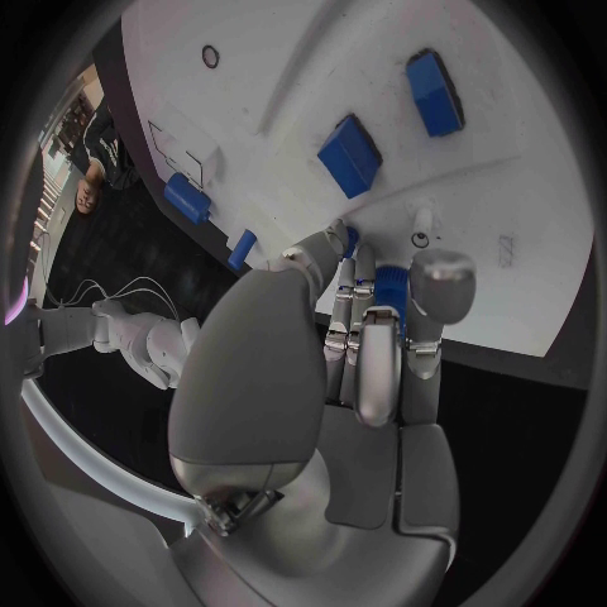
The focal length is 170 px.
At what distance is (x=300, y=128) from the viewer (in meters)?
0.066

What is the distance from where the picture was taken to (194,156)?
0.100 m

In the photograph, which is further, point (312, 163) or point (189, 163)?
point (189, 163)

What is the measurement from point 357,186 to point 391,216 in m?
0.042

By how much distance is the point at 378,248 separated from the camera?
11.7cm

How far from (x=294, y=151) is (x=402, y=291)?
0.350 feet

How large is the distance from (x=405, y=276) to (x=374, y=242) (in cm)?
3.1

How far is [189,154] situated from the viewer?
0.323ft

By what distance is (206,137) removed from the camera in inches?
3.95

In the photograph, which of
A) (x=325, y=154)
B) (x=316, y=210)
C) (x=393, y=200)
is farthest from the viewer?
(x=316, y=210)

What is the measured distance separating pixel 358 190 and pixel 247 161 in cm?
9.9

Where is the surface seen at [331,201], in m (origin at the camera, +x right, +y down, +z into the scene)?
(0.016, -0.050, 0.097)

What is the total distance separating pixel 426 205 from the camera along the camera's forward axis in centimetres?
6.9

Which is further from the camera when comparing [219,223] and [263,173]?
[219,223]

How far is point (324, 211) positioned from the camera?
108 millimetres

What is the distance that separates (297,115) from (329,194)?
0.040m

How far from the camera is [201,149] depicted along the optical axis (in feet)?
0.333

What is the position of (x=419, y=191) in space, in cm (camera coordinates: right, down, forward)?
(5.6, -4.4, 6.7)

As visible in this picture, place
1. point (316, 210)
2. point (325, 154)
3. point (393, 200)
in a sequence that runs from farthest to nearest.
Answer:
point (316, 210)
point (393, 200)
point (325, 154)

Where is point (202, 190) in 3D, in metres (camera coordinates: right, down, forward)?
(-0.134, -0.118, 0.181)

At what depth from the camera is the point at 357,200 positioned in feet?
0.279

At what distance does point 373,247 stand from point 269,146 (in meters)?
0.092

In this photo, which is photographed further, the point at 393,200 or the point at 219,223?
the point at 219,223
